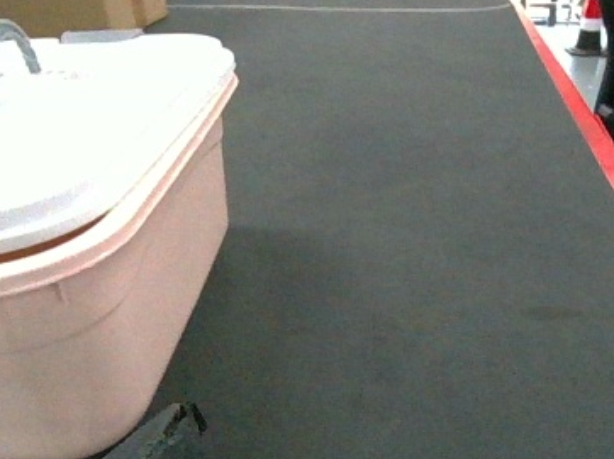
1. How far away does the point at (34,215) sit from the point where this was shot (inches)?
Depth: 12.2 in.
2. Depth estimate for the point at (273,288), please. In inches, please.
20.9 in from the camera.
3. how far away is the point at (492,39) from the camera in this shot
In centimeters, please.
The point at (492,39) sits about 121.6 cm away.
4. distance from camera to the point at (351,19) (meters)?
Estimated at 1.428 m.
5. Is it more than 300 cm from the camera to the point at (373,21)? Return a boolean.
false
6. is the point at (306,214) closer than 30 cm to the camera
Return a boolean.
false
